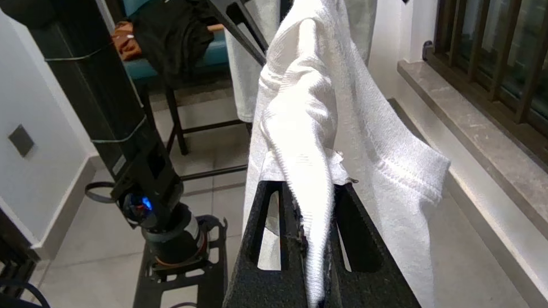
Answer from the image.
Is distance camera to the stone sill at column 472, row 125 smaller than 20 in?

No

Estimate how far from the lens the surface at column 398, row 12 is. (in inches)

Looks like 54.5 in.

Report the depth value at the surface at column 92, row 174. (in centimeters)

Approximately 165.6 cm.

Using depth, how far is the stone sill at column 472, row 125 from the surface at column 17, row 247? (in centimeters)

About 152.1 cm, straight-line.

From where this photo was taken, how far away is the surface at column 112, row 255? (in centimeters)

Close to 127.2 cm.

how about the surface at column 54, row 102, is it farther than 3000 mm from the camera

No

